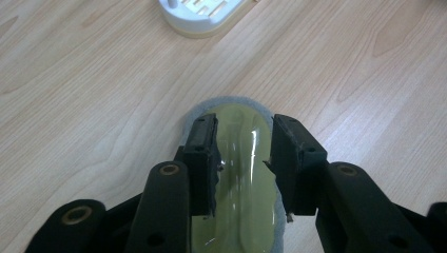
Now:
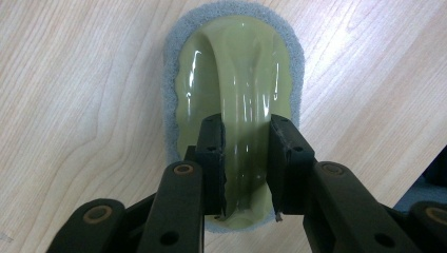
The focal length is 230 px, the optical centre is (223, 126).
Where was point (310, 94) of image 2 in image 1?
hidden
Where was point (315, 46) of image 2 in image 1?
[311, 111]
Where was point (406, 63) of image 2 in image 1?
[390, 135]
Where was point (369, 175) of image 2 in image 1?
hidden
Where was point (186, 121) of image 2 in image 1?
hidden
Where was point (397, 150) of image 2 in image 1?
hidden
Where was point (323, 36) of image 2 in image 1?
[317, 103]
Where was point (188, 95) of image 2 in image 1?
hidden
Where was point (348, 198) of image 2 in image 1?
on the gripper
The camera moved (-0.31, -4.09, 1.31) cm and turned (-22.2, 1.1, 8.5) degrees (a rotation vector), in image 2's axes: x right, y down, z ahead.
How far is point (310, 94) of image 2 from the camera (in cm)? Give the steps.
Same point in image 1: hidden, so can't triangulate
Depth by eye ~ 17.6 cm
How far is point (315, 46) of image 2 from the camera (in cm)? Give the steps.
Same point in image 1: (311, 111)
Lens distortion: small
Corrected for the turn = (311, 111) rotated by (22.2, -1.1, -8.5) degrees = (306, 0)
Disparity in y = 0 - 46 = -46 px
Pixels from centre = 0 - 126 = -126 px
Depth = (focal length * move down - pixels from centre * move ahead) / disparity = (230 * (-4.09) - (-126) * 1.31) / (-46) = (-940.7 - (-165.06)) / (-46) = -775.64 / (-46) = 16.9 cm
